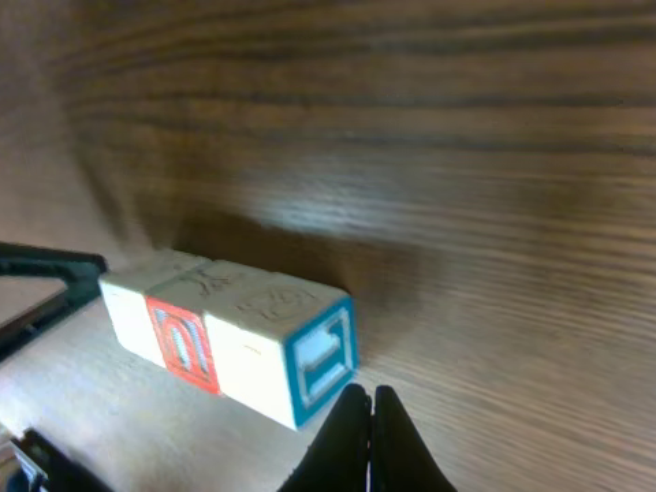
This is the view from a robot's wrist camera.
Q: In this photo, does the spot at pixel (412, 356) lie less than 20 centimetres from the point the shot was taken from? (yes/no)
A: yes
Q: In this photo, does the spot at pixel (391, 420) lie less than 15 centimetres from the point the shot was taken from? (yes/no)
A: yes
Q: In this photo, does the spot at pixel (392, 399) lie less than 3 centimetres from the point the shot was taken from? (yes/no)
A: no
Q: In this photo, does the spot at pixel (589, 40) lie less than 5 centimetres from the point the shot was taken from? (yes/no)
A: no
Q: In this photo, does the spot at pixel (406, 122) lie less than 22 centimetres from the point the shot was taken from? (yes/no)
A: yes
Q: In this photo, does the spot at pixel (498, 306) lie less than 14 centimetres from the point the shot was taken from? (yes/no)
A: yes
